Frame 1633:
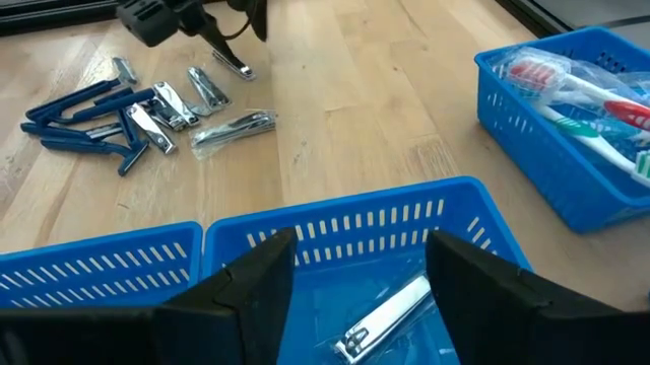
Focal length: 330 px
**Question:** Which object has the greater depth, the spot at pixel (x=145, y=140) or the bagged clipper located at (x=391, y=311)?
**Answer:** The spot at pixel (x=145, y=140).

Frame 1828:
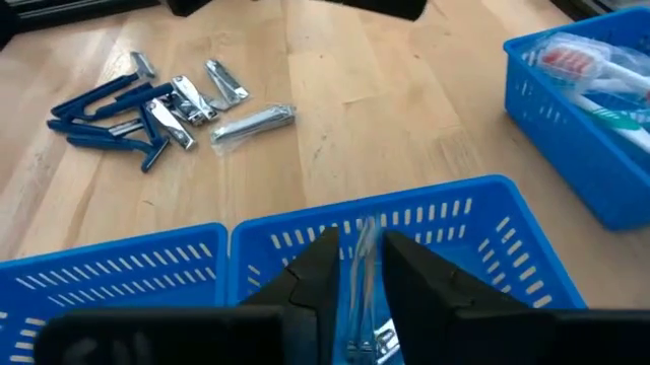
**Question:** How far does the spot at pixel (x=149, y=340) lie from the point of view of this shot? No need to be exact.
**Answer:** 4 centimetres.

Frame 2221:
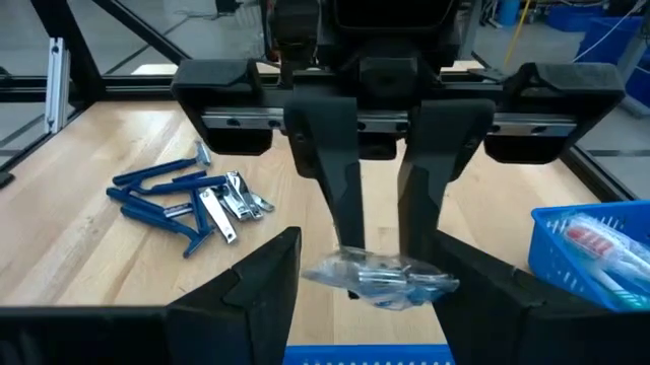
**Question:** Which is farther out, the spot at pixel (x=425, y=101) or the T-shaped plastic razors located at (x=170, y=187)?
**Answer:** The T-shaped plastic razors located at (x=170, y=187).

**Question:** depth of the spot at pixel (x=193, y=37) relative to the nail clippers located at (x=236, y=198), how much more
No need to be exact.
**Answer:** 319 centimetres.

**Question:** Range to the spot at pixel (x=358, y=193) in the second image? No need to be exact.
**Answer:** 25 centimetres.

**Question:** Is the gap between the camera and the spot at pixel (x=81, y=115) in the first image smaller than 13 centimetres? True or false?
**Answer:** False.

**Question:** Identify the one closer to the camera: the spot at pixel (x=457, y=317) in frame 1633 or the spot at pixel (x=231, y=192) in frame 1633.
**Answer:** The spot at pixel (x=457, y=317) in frame 1633.

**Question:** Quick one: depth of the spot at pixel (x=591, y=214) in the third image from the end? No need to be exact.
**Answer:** 19 centimetres.

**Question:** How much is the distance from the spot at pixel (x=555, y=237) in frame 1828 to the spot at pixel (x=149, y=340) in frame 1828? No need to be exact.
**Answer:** 24 centimetres.

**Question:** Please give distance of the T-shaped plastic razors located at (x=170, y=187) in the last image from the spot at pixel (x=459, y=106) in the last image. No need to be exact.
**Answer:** 35 centimetres.

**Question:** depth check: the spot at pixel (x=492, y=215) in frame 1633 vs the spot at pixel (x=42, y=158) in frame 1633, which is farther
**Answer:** The spot at pixel (x=42, y=158) in frame 1633.

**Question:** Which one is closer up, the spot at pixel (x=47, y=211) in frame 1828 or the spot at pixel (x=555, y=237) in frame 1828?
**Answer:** The spot at pixel (x=555, y=237) in frame 1828.

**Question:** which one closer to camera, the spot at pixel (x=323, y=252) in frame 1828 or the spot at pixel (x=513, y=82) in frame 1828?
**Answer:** The spot at pixel (x=323, y=252) in frame 1828.

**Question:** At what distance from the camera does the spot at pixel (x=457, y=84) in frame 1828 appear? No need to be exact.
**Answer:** 31 centimetres.

